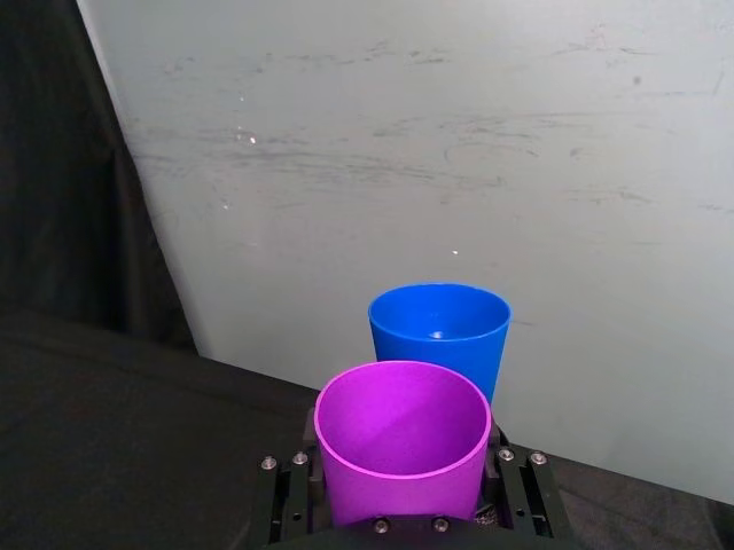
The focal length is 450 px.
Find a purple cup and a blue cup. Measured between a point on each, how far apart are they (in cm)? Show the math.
Purple cup: at (404, 426), depth ≈ 16.0 cm
Blue cup: at (452, 325), depth ≈ 22.4 cm
Difference across the image ≈ 4.1 cm
Depth difference = 22.4 - 16.0 = 6.4 cm
Distance = √(difference across the image² + depth difference²) = √(4.1² + 6.4²) = 7.6 cm
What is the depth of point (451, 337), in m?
0.22
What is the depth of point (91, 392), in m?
0.45
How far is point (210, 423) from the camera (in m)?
0.40
